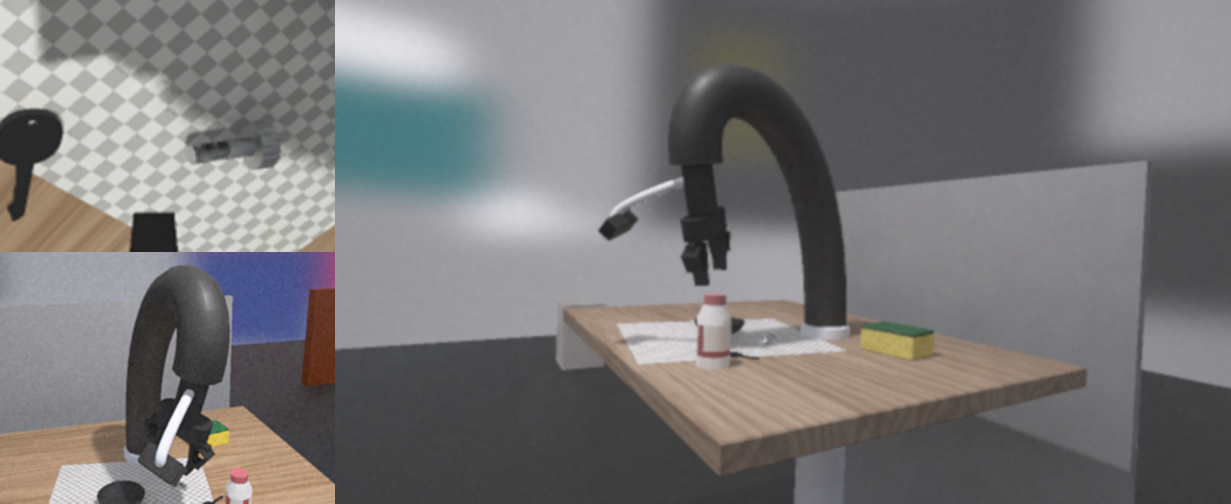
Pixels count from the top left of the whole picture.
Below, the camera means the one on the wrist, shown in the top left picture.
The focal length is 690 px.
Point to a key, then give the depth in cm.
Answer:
(26, 148), 24.3 cm

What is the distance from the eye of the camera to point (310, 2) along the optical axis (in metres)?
0.252

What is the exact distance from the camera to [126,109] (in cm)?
25.3

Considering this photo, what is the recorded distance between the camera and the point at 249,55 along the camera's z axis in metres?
0.258

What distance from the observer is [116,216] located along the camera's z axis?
29.4cm

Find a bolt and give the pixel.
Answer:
(249, 147)
